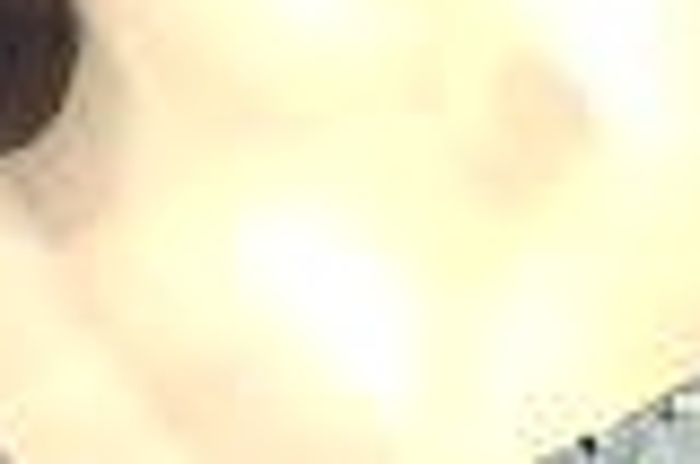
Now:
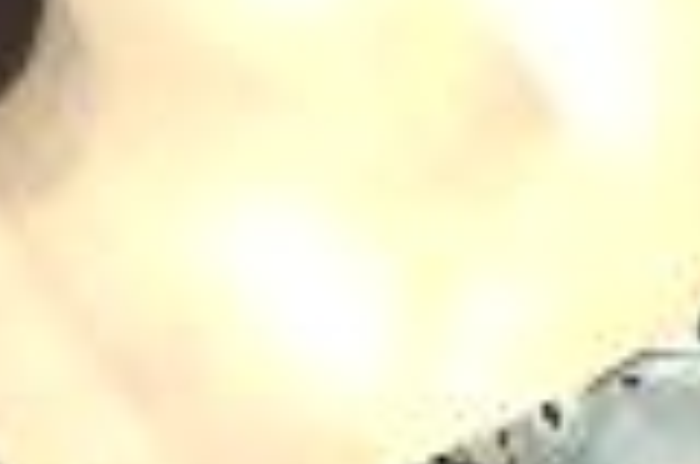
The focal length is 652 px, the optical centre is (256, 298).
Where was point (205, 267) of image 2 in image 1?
[242, 299]
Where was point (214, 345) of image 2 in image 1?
[251, 376]
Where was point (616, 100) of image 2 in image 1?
[653, 129]
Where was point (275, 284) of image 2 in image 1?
[312, 316]
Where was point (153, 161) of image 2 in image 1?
[189, 195]
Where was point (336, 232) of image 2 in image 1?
[373, 264]
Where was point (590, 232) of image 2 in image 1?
[627, 261]
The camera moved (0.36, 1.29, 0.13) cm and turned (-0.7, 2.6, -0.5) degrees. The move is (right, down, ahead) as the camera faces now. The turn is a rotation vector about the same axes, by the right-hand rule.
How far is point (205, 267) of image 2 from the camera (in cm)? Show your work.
Same point in image 1: (242, 299)
Lens distortion: small
Corrected for the turn = (242, 299) rotated by (0.7, -2.6, 0.5) degrees = (212, 291)
Disparity in y = 291 − 267 = 24 px
Pixels from centre = 291 − 298 = -7 px
Depth = (focal length × move down − pixels from centre × move ahead) ÷ disparity = (652 × 1.29 − (-7) × 0.13) ÷ 24 = (841.08 − (-0.91)) ÷ 24 = 841.99 ÷ 24 = 35.1 cm
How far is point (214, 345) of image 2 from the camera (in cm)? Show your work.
Same point in image 1: (251, 376)
Lens distortion: small
Corrected for the turn = (251, 376) rotated by (0.7, -2.6, 0.5) degrees = (221, 368)
Disparity in y = 368 − 345 = 23 px
Pixels from centre = 368 − 298 = 70 px
Depth = (focal length × move down − pixels from centre × move ahead) ÷ disparity = (652 × 1.29 − 70 × 0.13) ÷ 23 = (841.08 − 9.1) ÷ 23 = 831.98 ÷ 23 = 36.2 cm
